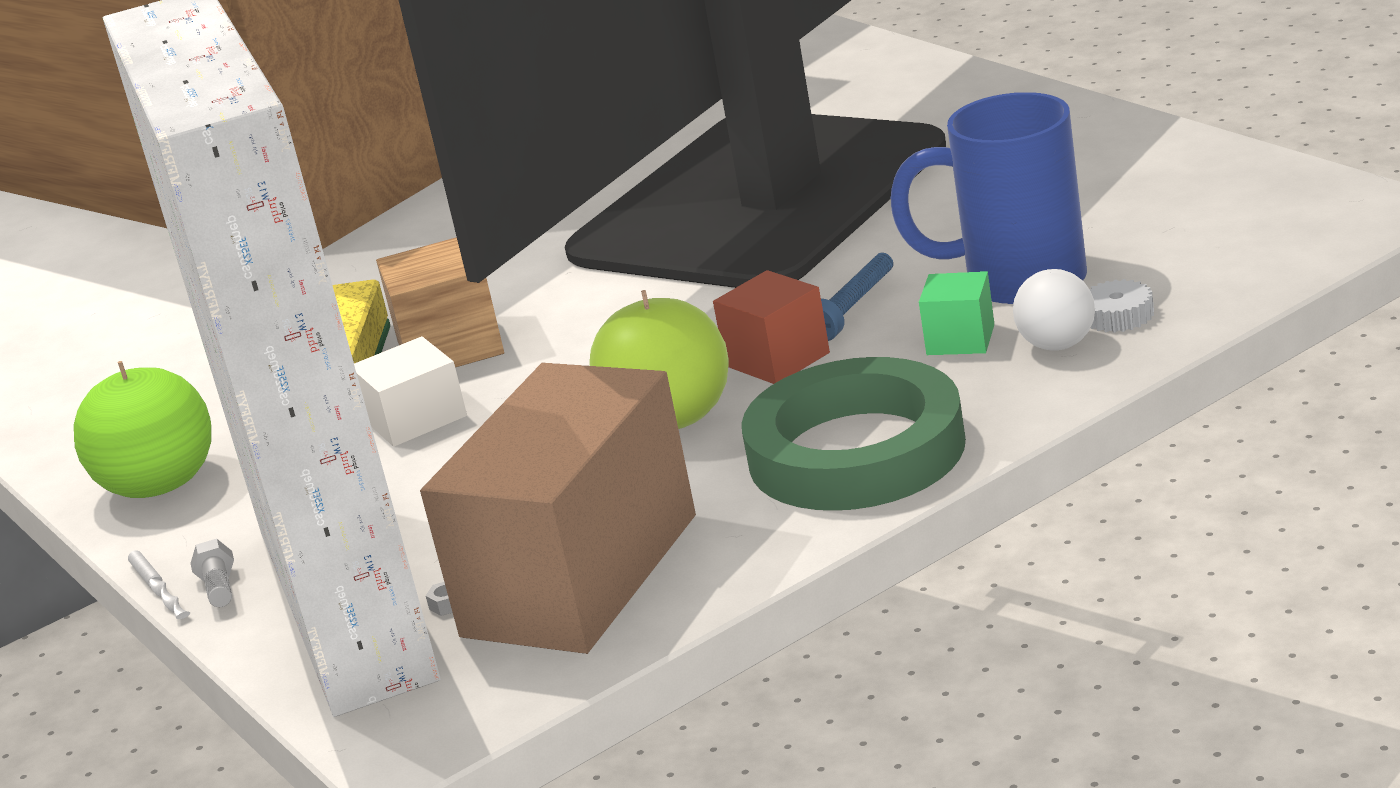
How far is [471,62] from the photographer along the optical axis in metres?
1.26

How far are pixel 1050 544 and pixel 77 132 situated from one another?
1.24 metres

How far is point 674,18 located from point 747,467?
0.31m

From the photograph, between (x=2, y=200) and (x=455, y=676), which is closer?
(x=455, y=676)

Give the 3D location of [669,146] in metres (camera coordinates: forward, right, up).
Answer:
(1.624, -0.020, 0.166)

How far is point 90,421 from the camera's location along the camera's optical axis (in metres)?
1.28

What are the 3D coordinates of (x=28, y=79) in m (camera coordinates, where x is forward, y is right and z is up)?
(1.674, -0.463, 0.217)

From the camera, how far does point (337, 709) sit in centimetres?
110.2

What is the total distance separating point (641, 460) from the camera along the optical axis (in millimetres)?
1147

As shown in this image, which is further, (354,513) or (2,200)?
(2,200)

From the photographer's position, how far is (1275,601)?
7.865 feet

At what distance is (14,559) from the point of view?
2719 millimetres

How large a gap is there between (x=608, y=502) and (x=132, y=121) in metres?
0.64

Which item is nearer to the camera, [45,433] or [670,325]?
[670,325]

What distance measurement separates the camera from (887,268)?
138.2 cm

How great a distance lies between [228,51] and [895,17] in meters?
3.03

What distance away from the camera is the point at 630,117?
4.552 ft

